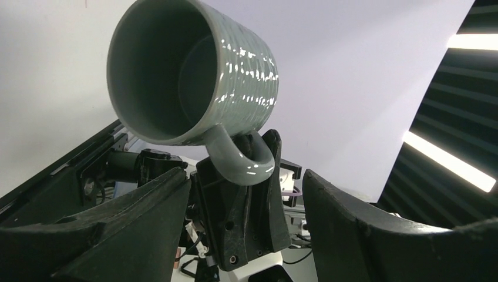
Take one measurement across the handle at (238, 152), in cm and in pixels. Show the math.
True size ≈ 3.9 cm
Edge pixels: (220, 124), (258, 182)
Apparent size = sqrt((258 - 220)^2 + (182 - 124)^2) = 69 px
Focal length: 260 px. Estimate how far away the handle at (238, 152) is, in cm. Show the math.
Depth = focal length * true size / apparent size = 260 * 3.9 / 69 = 14.7 cm
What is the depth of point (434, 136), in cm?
236.4
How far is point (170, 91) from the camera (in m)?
0.206
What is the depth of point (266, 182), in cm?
21.7
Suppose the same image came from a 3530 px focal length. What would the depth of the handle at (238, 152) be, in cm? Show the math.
Depth = focal length * true size / apparent size = 3530 * 3.9 / 69 = 199.5 cm
